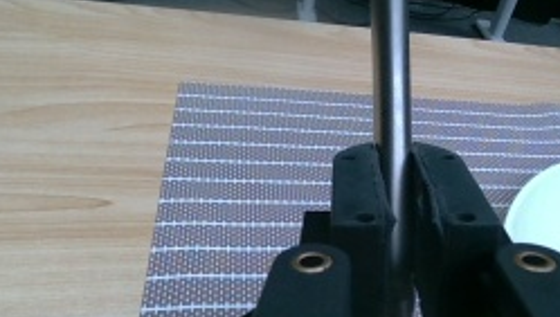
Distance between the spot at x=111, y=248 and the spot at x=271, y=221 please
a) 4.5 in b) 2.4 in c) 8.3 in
b

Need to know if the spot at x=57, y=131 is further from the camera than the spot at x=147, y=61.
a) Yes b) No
b

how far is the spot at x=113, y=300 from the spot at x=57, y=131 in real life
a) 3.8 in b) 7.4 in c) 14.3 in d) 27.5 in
a

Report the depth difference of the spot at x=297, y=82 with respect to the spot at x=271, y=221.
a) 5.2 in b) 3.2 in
b

